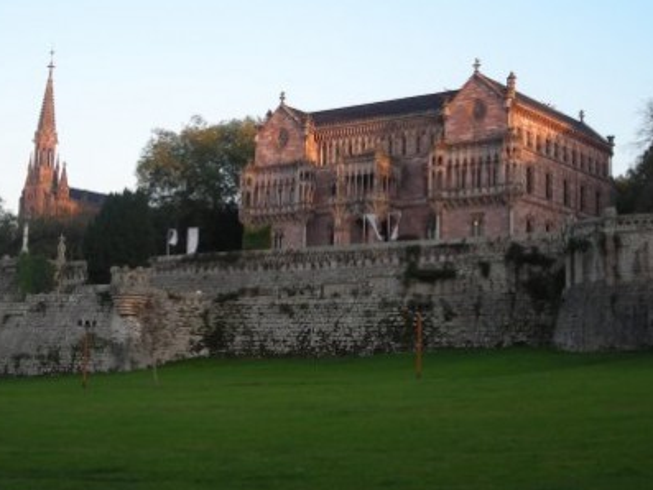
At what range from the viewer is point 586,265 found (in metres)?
51.9

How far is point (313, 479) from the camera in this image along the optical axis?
64.2ft

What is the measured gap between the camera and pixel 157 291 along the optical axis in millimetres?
59817

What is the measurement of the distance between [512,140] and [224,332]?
88.3 feet

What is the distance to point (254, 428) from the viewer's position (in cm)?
2667

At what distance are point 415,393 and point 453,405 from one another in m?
4.23

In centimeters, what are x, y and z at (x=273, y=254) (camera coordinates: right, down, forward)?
(-303, 52, 7053)

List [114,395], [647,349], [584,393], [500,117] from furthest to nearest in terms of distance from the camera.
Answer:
[500,117] > [647,349] > [114,395] > [584,393]

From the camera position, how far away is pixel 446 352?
176ft

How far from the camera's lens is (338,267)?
66.5m

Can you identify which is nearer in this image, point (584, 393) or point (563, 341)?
point (584, 393)

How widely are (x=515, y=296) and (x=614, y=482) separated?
124 ft

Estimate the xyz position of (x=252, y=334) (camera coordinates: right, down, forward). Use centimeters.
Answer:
(-363, 440, 6022)

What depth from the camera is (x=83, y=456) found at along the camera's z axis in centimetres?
2328

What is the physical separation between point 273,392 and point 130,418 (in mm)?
7959

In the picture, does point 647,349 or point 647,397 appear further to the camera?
point 647,349

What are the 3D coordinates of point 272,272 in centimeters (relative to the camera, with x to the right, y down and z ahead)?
(-310, 155, 7001)

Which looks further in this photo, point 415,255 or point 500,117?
point 500,117

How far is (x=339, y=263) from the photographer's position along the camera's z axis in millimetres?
66525

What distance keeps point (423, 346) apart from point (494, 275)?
4.86 m

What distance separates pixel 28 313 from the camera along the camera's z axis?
202 ft

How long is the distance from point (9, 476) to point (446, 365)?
2780 cm

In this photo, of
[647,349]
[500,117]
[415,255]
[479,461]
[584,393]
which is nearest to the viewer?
[479,461]
